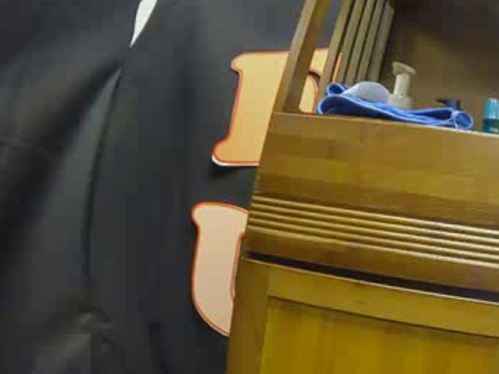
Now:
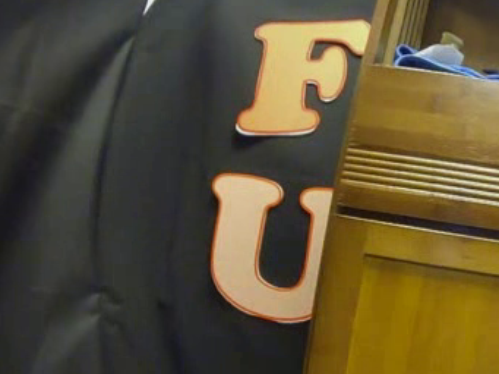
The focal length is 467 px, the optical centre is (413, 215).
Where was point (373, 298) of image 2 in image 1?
[277, 337]
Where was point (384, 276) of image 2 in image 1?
[285, 317]
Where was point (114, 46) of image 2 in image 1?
[101, 79]
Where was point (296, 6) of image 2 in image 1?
[272, 35]
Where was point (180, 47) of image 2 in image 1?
[163, 79]
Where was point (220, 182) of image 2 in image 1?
[198, 210]
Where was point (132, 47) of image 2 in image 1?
[118, 80]
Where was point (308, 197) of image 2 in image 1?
hidden
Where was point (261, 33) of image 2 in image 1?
[237, 63]
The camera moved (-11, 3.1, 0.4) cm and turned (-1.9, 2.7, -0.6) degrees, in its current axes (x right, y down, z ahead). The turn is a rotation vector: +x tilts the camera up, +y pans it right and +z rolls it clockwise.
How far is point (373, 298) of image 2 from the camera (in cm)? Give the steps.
Match in image 1: (277, 337)
Lens distortion: too large to triangulate
Depth by eye ≈ 39.4 cm
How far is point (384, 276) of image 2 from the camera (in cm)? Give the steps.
Match in image 1: (285, 317)
Lens distortion: too large to triangulate
Depth by eye ≈ 39.4 cm
